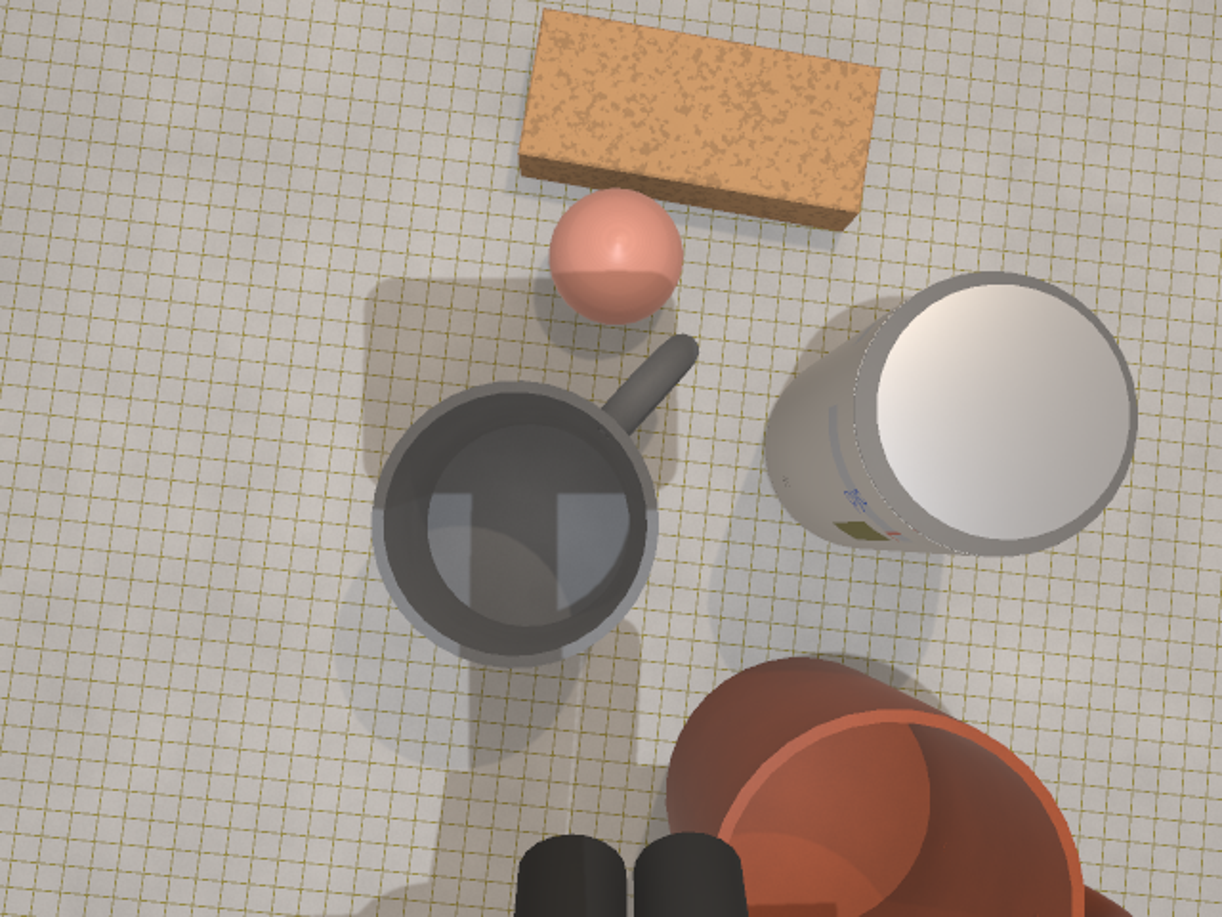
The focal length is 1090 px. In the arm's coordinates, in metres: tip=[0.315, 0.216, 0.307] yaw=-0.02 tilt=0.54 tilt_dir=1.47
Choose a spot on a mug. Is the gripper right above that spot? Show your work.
Mug: pixel (524, 514)
Spot straight below the gripper: (592, 659)
Error right in the picture ≈ -0.021 m
Error up in the picture ≈ 0.049 m
Picture right, in the arm's axes = (cos(yaw), sin(yaw)) = (cos(-0.02), sin(-0.02)) = (1.000, -0.020)
Picture up, in the arm's axes = (-sin(yaw), cos(yaw)) = (0.020, 1.000)
Move = error right × picture right + error up × picture up = -0.021 × (1.000, -0.020) + 0.049 × (0.020, 1.000) = (-0.020, 0.049) m
Target = tip + move = (0.315, 0.216) + (-0.020, 0.049) = (0.295, 0.265) m
Length of the move = √((-0.020)² + 0.049²) = 0.053 m
Lined up (within 0.02 m)? 0.053 ≥ 0.02, so no
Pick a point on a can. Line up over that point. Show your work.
Can: pixel (959, 425)
Spot straight below the gripper: (592, 659)
Error right in the picture ≈ 0.082 m
Error up in the picture ≈ 0.065 m
Picture right, in the arm's axes = (cos(yaw), sin(yaw)) = (cos(-0.02), sin(-0.02)) = (1.000, -0.020)
Picture up, in the arm's axes = (-sin(yaw), cos(yaw)) = (0.020, 1.000)
Move = error right × picture right + error up × picture up = 0.082 × (1.000, -0.020) + 0.065 × (0.020, 1.000) = (0.083, 0.063) m
Target = tip + move = (0.315, 0.216) + (0.083, 0.063) = (0.398, 0.279) m
Length of the move = √(0.083² + 0.063²) = 0.104 m
Lined up before the move (within 0.02 m)? 0.104 ≥ 0.02, so no
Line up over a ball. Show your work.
Ball: pixel (615, 256)
Spot straight below the gripper: (592, 659)
Error right in the picture ≈ 0.010 m
Error up in the picture ≈ 0.124 m
Picture right, in the arm's axes = (cos(yaw), sin(yaw)) = (cos(-0.02), sin(-0.02)) = (1.000, -0.020)
Picture up, in the arm's axes = (-sin(yaw), cos(yaw)) = (0.020, 1.000)
Move = error right × picture right + error up × picture up = 0.010 × (1.000, -0.020) + 0.124 × (0.020, 1.000) = (0.012, 0.124) m
Target = tip + move = (0.315, 0.216) + (0.012, 0.124) = (0.327, 0.340) m
Length of the move = √(0.012² + 0.124²) = 0.125 m
Lined up before the move (within 0.02 m)? 0.125 ≥ 0.02, so no
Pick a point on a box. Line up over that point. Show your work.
Box: pixel (697, 121)
Spot straight below the gripper: (592, 659)
Error right in the picture ≈ 0.038 m
Error up in the picture ≈ 0.173 m
Picture right, in the arm's axes = (cos(yaw), sin(yaw)) = (cos(-0.02), sin(-0.02)) = (1.000, -0.020)
Picture up, in the arm's axes = (-sin(yaw), cos(yaw)) = (0.020, 1.000)
Move = error right × picture right + error up × picture up = 0.038 × (1.000, -0.020) + 0.173 × (0.020, 1.000) = (0.041, 0.172) m
Target = tip + move = (0.315, 0.216) + (0.041, 0.172) = (0.356, 0.388) m
Length of the move = √(0.041² + 0.172²) = 0.177 m
Lined up before the move (within 0.02 m)? 0.177 ≥ 0.02, so no
